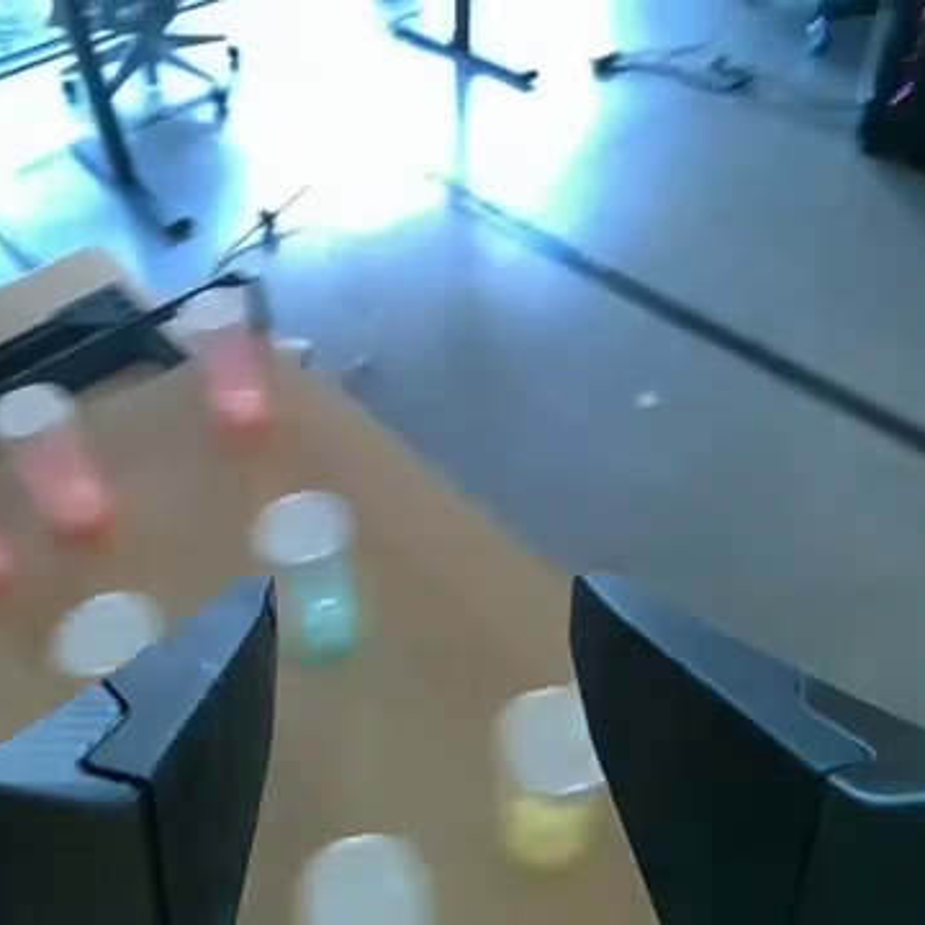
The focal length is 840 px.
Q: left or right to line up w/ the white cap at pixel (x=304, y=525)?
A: left
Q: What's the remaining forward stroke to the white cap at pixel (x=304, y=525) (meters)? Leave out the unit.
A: 0.129
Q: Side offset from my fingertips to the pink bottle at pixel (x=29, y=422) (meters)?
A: left 0.127
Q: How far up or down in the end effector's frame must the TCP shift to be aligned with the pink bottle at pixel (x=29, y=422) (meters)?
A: down 0.034
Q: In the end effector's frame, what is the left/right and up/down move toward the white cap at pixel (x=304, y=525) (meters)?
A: left 0.027 and down 0.048
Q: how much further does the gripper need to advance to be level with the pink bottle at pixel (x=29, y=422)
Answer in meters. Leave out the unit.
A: 0.184
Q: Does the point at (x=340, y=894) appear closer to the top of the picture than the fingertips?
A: no
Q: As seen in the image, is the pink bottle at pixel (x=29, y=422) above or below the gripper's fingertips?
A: above
